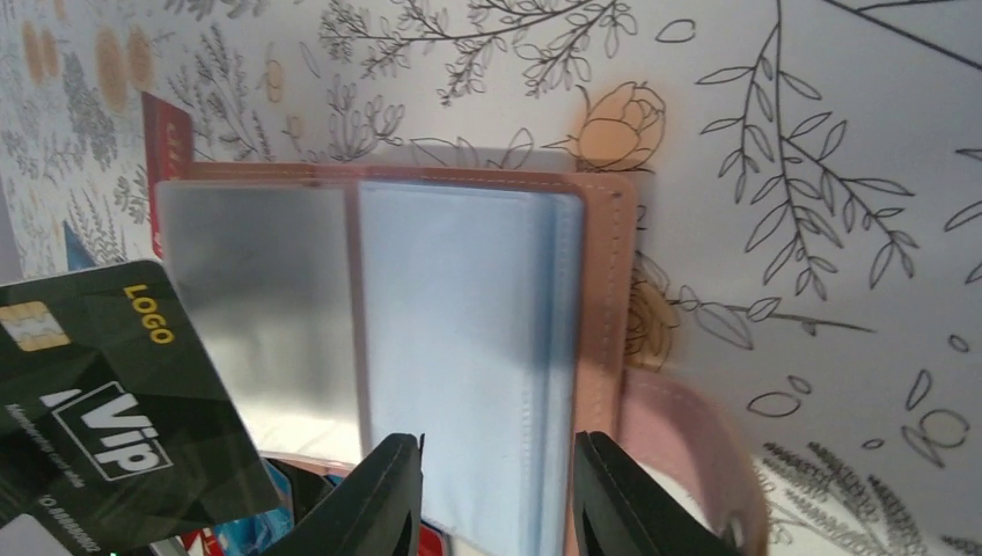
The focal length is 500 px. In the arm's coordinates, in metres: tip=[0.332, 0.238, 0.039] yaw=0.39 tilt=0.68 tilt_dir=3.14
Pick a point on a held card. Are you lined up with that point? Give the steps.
Held card: at (105, 418)
Spot straight below the gripper: (564, 416)
Error right in the picture ≈ -0.082 m
Error up in the picture ≈ 0.000 m
Picture right, in the arm's axes = (cos(yaw), sin(yaw)) = (cos(0.39), sin(0.39)) = (0.925, 0.380)
Picture up, in the arm's axes = (-sin(yaw), cos(yaw)) = (-0.380, 0.925)
Move = error right × picture right + error up × picture up = -0.082 × (0.925, 0.380) + 0.000 × (-0.380, 0.925) = (-0.076, -0.031) m
New position = tip + move = (0.332, 0.238) + (-0.076, -0.031) = (0.256, 0.207) m
Distance to move = √((-0.076)² + (-0.031)²) = 0.082 m
Lined up (within 0.02 m)? 0.082 ≥ 0.02, so no
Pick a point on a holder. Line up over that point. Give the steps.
Holder: at (486, 326)
Spot straight below the gripper: (564, 416)
Error right in the picture ≈ -0.019 m
Error up in the picture ≈ 0.019 m
Picture right, in the arm's axes = (cos(yaw), sin(yaw)) = (cos(0.39), sin(0.39)) = (0.925, 0.380)
Picture up, in the arm's axes = (-sin(yaw), cos(yaw)) = (-0.380, 0.925)
Move = error right × picture right + error up × picture up = -0.019 × (0.925, 0.380) + 0.019 × (-0.380, 0.925) = (-0.025, 0.010) m
New position = tip + move = (0.332, 0.238) + (-0.025, 0.010) = (0.307, 0.248) m
Distance to move = √((-0.025)² + 0.010²) = 0.027 m
Lined up already (within 0.02 m)? 0.027 ≥ 0.02, so no
